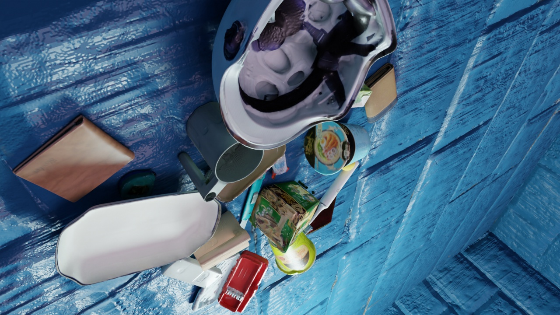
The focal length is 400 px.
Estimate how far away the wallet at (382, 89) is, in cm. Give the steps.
Endpoints: (390, 63), (369, 122)
Physical span ≈ 13.4 cm
Span in pixels = sqrt((390 - 369)^2 + (122 - 63)^2) = 63 px
Distance from the camera = focal length * physical span / span in pixels = 400 * 13.4 / 63 = 85.1 cm
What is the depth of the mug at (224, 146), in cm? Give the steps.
Endpoints: (190, 115), (248, 176)
Physical span ≈ 12.9 cm
Span in pixels = sqrt((248 - 190)^2 + (176 - 115)^2) = 84 px
Distance from the camera = focal length * physical span / span in pixels = 400 * 12.9 / 84 = 61.4 cm
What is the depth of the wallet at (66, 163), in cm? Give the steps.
Endpoints: (13, 171), (134, 155)
Physical span ≈ 16.5 cm
Span in pixels = sqrt((134 - 13)^2 + (171 - 155)^2) = 122 px
Distance from the camera = focal length * physical span / span in pixels = 400 * 16.5 / 122 = 54.1 cm
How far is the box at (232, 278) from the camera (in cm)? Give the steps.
Endpoints: (193, 310), (267, 261)
Physical span ≈ 22.1 cm
Span in pixels = sqrt((267 - 193)^2 + (310 - 261)^2) = 89 px
Distance from the camera = focal length * physical span / span in pixels = 400 * 22.1 / 89 = 99.3 cm
